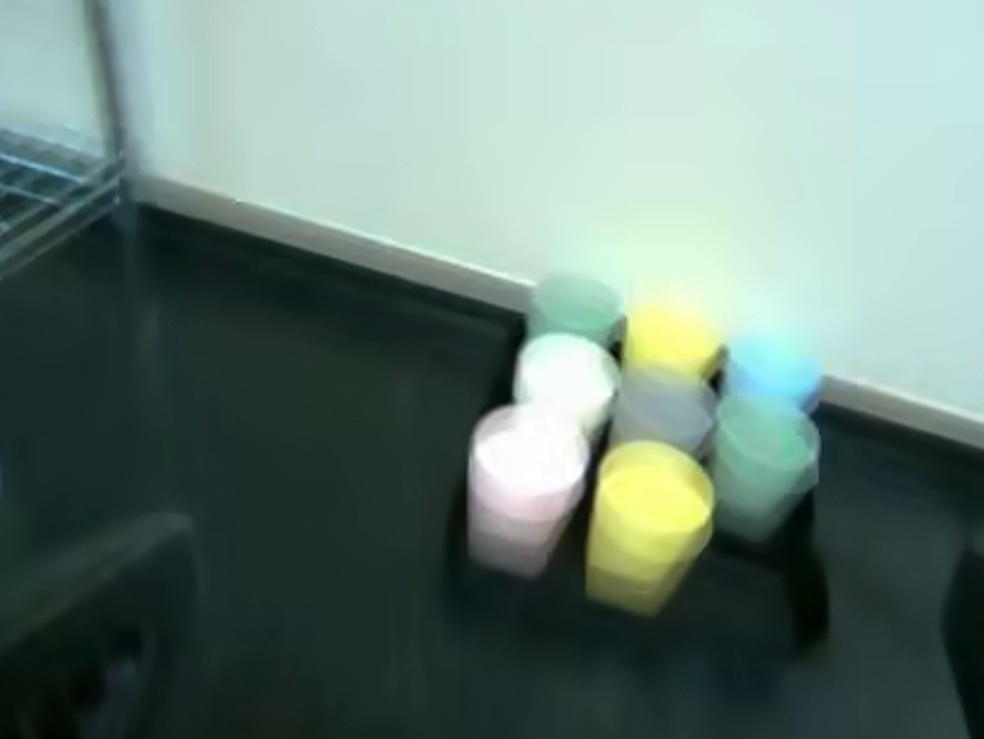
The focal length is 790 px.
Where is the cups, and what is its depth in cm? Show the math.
Pixel: (647, 509)
Endpoints: (638, 612), (662, 444)
Size in pixels = √((662 - 638)² + (612 - 444)²) = 170 px
Actual size ≈ 11.7 cm
Distance from the camera = focal length · actual size / size in pixels = 790 · 11.7 / 170 = 54.4 cm
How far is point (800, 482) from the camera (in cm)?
57.3
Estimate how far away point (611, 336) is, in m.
0.69
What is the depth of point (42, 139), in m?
0.78
